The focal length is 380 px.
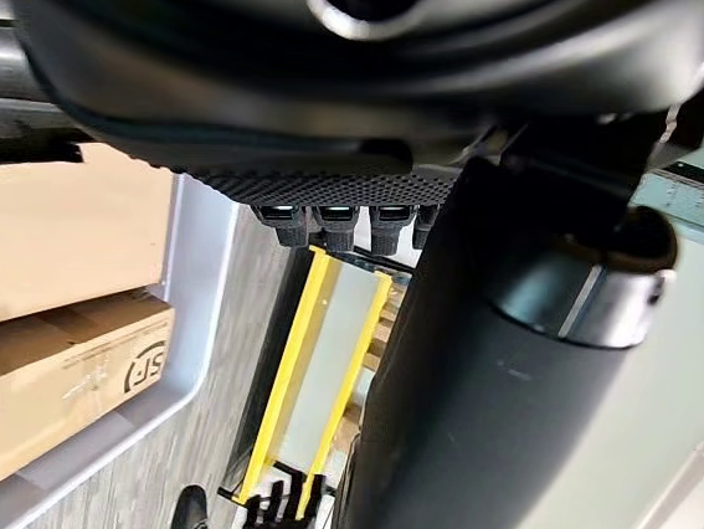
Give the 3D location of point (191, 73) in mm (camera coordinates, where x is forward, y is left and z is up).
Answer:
(56, 23, 27)

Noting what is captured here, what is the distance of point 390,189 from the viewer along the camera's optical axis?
8.9 centimetres

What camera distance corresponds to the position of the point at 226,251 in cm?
57.1

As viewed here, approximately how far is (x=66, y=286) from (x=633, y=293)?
20.69 inches

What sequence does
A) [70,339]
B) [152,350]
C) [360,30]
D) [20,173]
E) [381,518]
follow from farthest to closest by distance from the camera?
[152,350] > [70,339] > [20,173] > [381,518] > [360,30]

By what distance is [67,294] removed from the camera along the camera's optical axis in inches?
17.31

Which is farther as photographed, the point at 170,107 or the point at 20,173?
the point at 20,173

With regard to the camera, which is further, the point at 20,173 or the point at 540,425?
the point at 20,173

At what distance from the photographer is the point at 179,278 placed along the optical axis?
57.7 cm

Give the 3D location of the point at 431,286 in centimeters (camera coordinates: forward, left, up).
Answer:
(6.2, -1.3, -0.4)

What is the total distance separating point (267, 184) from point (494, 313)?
0.194 feet

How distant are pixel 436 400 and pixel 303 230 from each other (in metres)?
0.089

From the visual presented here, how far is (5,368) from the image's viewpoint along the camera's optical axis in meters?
0.372

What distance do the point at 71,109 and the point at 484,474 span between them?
3.63 inches

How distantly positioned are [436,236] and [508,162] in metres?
0.015

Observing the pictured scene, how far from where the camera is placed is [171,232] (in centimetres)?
55.8

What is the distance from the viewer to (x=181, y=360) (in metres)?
0.617

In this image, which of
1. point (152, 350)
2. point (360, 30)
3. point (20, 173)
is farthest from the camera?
point (152, 350)

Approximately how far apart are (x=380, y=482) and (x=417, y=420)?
0.061 feet

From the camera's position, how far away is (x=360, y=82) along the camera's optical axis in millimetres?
54

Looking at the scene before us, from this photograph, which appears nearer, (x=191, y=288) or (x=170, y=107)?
(x=170, y=107)

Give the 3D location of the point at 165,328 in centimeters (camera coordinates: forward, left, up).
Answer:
(55.8, 27.0, -9.5)

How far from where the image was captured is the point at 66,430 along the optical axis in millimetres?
453
